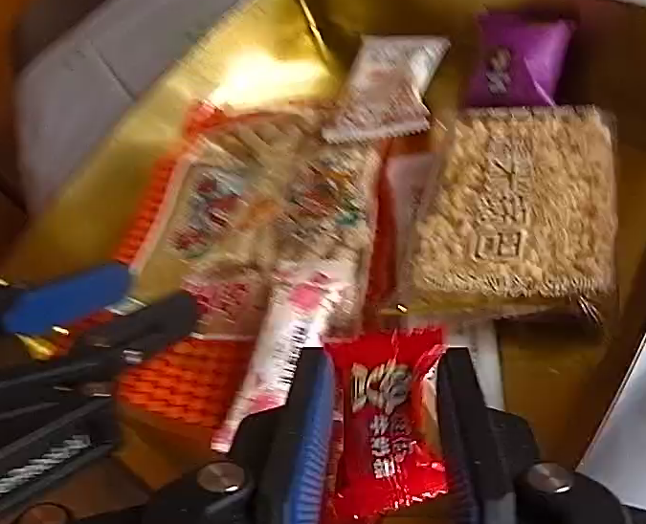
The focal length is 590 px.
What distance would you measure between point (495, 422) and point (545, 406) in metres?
0.12

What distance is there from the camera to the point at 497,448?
86 mm

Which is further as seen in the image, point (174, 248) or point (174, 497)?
point (174, 248)

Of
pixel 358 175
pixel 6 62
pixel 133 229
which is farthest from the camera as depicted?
pixel 6 62

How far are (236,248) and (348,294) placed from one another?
67mm

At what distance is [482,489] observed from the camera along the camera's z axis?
0.254 feet

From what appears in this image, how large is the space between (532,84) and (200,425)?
0.682 feet

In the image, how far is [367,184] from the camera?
10.45 inches

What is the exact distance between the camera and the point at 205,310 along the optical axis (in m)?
0.26

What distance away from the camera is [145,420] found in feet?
0.75

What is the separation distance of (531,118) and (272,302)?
134 mm

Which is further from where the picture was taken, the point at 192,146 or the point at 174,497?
the point at 192,146

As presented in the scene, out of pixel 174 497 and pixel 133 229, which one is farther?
pixel 133 229

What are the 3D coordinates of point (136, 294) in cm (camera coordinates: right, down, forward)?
(-8.8, 1.6, 26.9)

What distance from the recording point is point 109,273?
0.755 ft

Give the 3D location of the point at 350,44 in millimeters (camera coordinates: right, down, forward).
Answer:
(16, -140, 360)

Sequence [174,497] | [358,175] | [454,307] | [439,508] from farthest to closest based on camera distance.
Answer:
[358,175], [454,307], [439,508], [174,497]

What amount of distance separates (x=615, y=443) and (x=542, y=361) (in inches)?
1.67

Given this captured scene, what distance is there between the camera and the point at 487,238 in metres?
0.20

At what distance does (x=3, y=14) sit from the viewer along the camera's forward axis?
752 mm

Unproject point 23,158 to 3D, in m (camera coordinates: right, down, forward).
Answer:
(-0.259, -0.083, 0.454)

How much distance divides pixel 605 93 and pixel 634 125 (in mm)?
26

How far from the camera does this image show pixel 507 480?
7.8 centimetres
